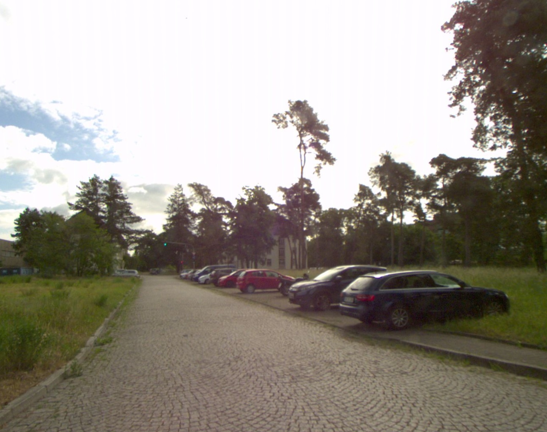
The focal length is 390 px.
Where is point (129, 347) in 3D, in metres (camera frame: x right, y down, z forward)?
(-3.25, 2.96, 8.26)

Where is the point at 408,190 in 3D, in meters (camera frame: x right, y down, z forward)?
(22.28, -3.97, 66.68)

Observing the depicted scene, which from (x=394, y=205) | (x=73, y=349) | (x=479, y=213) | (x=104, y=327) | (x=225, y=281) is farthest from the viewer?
(x=479, y=213)

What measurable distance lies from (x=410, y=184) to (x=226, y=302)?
57932 mm

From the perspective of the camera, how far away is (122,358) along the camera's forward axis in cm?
720

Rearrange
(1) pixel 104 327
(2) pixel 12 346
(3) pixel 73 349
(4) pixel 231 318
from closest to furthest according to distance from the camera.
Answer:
(2) pixel 12 346
(3) pixel 73 349
(1) pixel 104 327
(4) pixel 231 318

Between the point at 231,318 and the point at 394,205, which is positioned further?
the point at 394,205

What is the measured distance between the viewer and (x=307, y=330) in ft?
33.2

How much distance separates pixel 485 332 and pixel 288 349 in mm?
4207

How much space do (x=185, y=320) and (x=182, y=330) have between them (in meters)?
1.79

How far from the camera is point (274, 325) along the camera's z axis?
10.8 m

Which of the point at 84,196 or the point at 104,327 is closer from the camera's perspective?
the point at 104,327

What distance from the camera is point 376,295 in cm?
931

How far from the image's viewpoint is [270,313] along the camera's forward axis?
13.9m

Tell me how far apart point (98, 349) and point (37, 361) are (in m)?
3.01

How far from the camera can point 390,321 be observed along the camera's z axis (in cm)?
917

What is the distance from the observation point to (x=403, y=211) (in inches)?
2603

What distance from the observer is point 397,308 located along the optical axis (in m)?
9.53

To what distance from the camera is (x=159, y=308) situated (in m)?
15.8

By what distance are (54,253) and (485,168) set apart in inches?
2597

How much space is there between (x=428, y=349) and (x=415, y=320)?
208 centimetres

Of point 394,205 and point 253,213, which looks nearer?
point 394,205

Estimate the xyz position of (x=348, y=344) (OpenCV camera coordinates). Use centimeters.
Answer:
(166, 287, 834)
